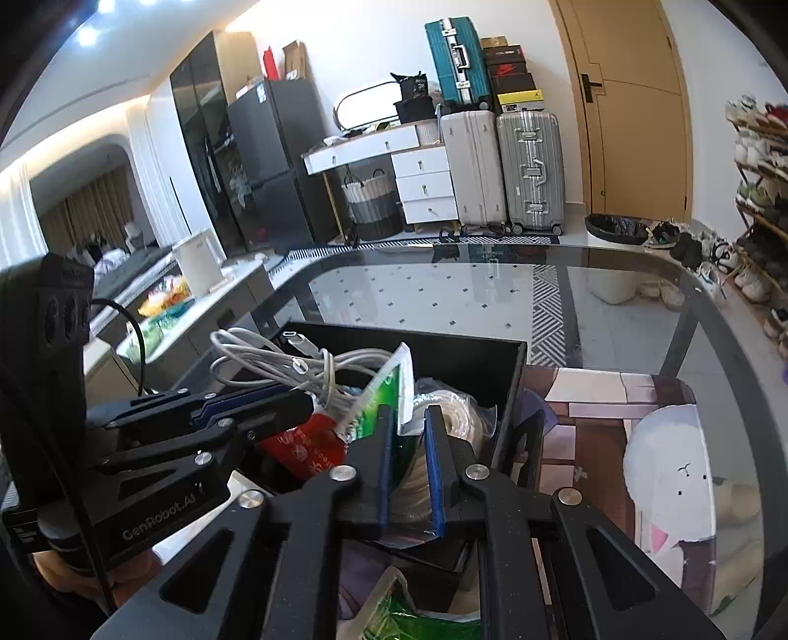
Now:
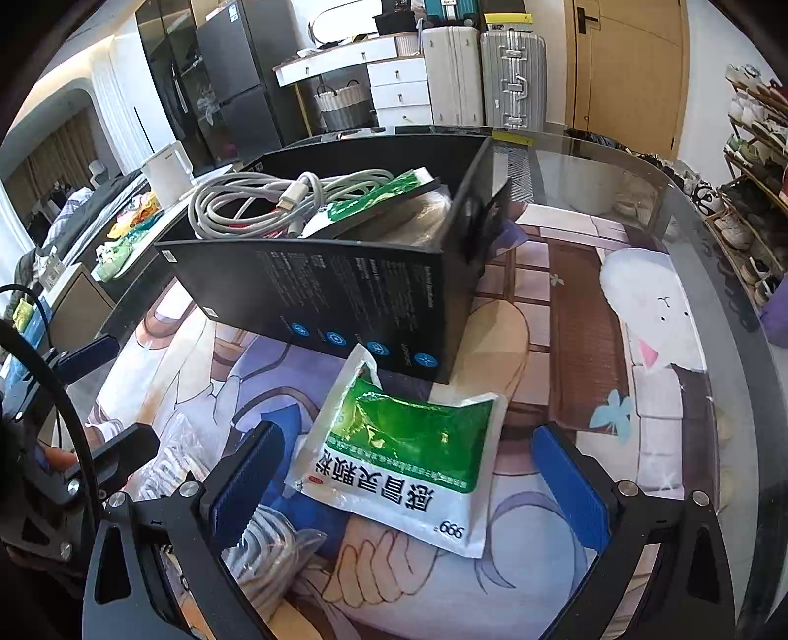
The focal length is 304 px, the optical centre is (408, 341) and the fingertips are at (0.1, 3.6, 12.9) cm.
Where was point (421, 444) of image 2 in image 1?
out of view
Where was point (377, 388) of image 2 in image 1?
[408, 605]
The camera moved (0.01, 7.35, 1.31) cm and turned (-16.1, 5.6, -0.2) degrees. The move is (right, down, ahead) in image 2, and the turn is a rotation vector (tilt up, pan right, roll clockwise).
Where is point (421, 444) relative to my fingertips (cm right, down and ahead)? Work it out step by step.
Match in image 1: out of view, so can't triangulate
Estimated depth ≈ 10.7 cm
Right of the camera ≈ 0.4 cm
Down from the camera ≈ 3.8 cm
Offset = (right, down, depth) − fingertips = (0.4, 3.8, 10.7) − (0.1, 3.6, 12.9) = (0.3, 0.2, -2.2) cm
Between the fingers? yes
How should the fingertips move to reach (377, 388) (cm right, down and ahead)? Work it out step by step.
Match in image 1: (408, 605)
Lens distortion: too large to triangulate
Estimated depth ≈ 12.0 cm
Right of the camera = (x − centre x) × depth / focal length = (377 − 408) × 12.0 / 304 = -1.2 cm
Down from the camera = (y − centre y) × depth / focal length = (388 − 341) × 12.0 / 304 = 1.9 cm
Offset = (right, down, depth) − fingertips = (-1.2, 1.9, 12.0) − (0.1, 3.6, 12.9) = (-1.3, -1.7, -0.9) cm
Between the fingers? no
